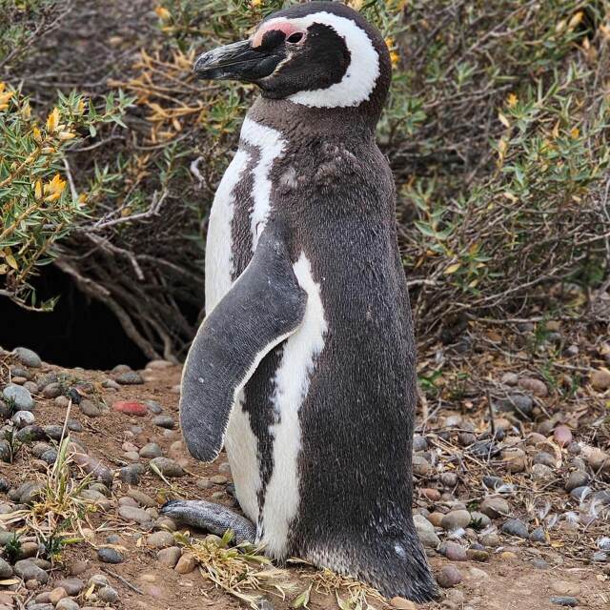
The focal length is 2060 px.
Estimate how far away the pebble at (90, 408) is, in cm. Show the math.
Edge pixels: (80, 402), (100, 415)
True span: about 7.5 cm
Span in the image = sqrt((100 - 80)^2 + (415 - 402)^2) = 24 px
Distance from the camera = focal length * true span / span in the image = 2060 * 7.5 / 24 = 643.8 cm
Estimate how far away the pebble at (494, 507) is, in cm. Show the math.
Edge pixels: (479, 508), (509, 508)
True span: about 9.5 cm
Span in the image = 509 - 479 = 30 px
Distance from the camera = focal length * true span / span in the image = 2060 * 9.5 / 30 = 652.3 cm
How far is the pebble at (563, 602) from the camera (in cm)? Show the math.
Edge pixels: (551, 600), (578, 602)
True span: about 7.3 cm
Span in the image = sqrt((578 - 551)^2 + (602 - 600)^2) = 27 px
Distance from the camera = focal length * true span / span in the image = 2060 * 7.3 / 27 = 557.0 cm
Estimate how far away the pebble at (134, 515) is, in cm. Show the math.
Edge pixels: (117, 510), (152, 519)
True span: about 9.2 cm
Span in the image = sqrt((152 - 117)^2 + (519 - 510)^2) = 36 px
Distance from the camera = focal length * true span / span in the image = 2060 * 9.2 / 36 = 526.4 cm
